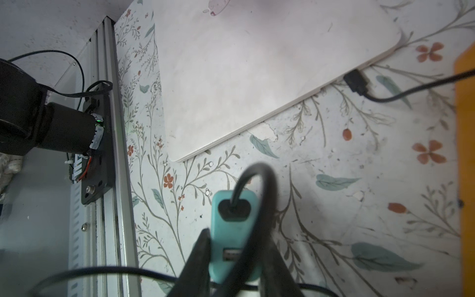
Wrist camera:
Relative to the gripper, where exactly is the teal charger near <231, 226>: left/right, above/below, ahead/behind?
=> Move the gripper 0.1 inches left, 0.7 inches up and 0.2 inches back.
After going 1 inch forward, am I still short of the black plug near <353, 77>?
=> Yes
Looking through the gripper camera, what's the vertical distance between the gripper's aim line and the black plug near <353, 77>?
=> Offset is 3.0 inches up.
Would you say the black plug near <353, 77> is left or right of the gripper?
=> Right, as far as I can tell.
